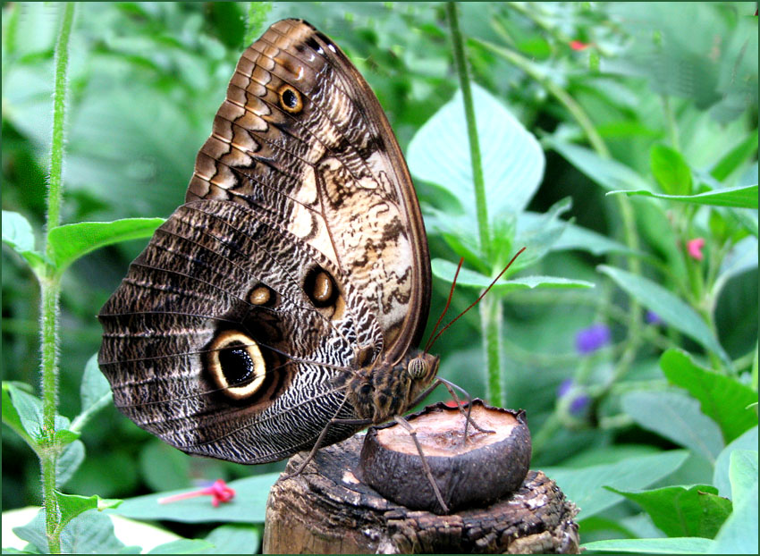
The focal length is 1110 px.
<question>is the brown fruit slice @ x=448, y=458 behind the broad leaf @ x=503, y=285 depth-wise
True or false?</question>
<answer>False</answer>
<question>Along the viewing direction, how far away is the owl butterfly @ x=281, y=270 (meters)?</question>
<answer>0.254m</answer>
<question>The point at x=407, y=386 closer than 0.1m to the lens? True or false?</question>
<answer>False</answer>
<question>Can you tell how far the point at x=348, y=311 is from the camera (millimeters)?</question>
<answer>247mm</answer>
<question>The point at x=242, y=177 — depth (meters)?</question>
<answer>0.252m</answer>
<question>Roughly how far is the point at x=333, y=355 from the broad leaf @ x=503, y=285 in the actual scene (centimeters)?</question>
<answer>4.3cm</answer>
